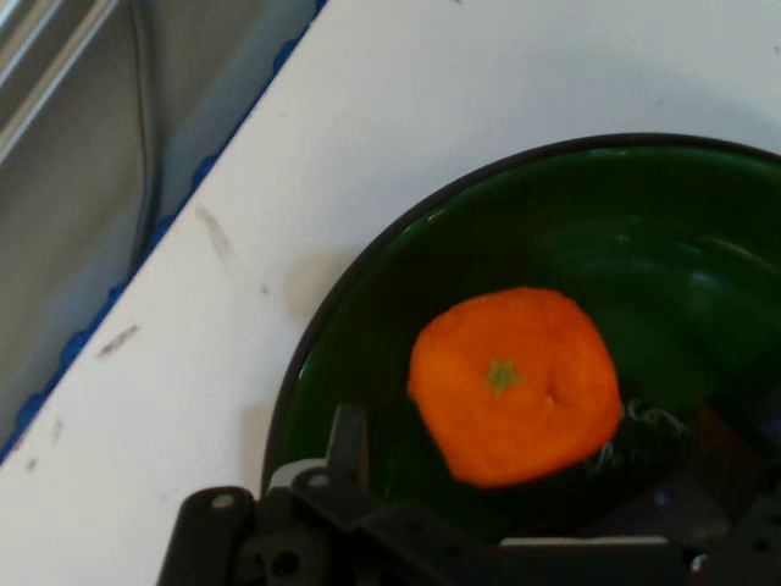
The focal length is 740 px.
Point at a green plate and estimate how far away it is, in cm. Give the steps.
Pixel: (652, 226)
Edge pixels: (522, 154), (522, 529)
Span in pixels = 529 − 154 = 375 px
True span ≈ 12.0 cm
Depth = focal length × true span ÷ span in pixels = 740 × 12.0 ÷ 375 = 23.7 cm
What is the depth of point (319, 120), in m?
0.276
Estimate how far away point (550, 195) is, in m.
0.240
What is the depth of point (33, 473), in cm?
27.0
